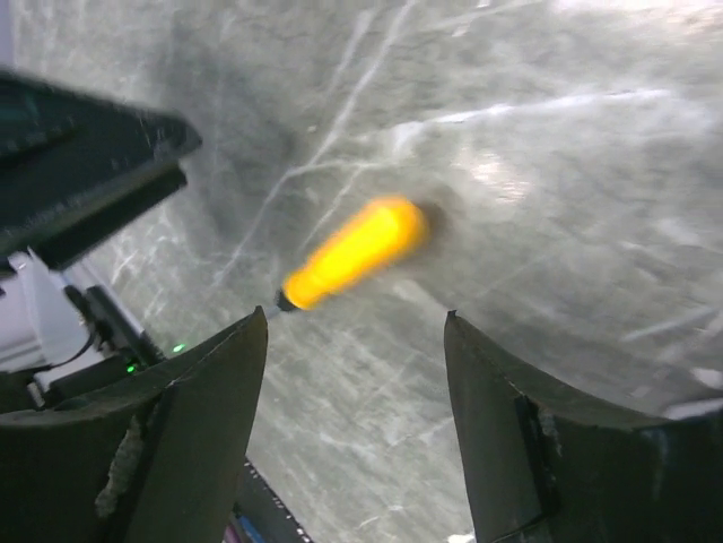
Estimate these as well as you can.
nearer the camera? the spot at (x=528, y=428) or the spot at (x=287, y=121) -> spot at (x=528, y=428)
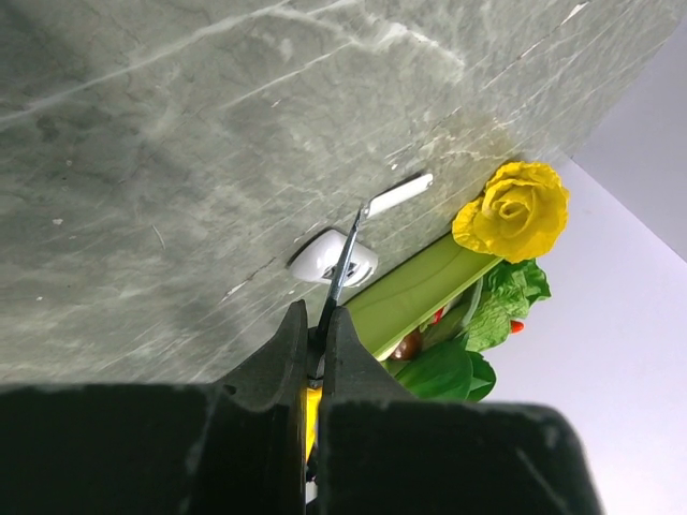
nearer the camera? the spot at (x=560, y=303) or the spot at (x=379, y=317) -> spot at (x=379, y=317)
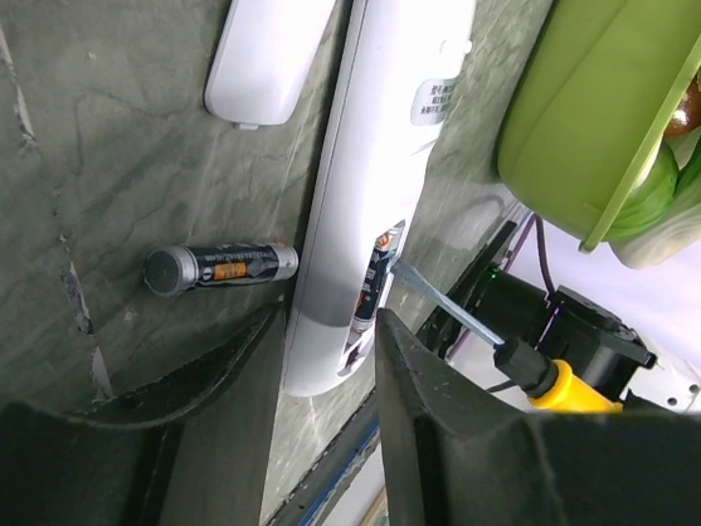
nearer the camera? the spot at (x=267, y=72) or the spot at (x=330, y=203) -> spot at (x=267, y=72)
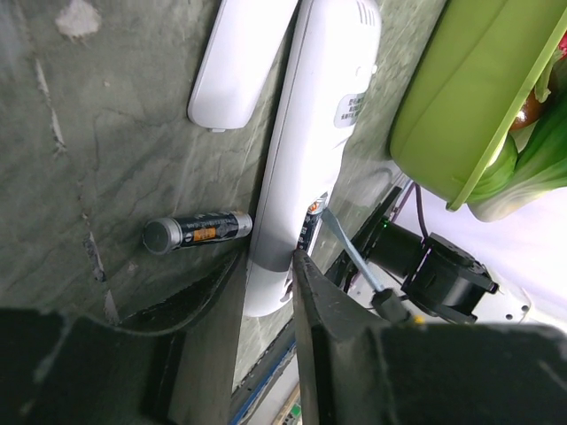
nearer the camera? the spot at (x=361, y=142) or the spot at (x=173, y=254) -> spot at (x=173, y=254)
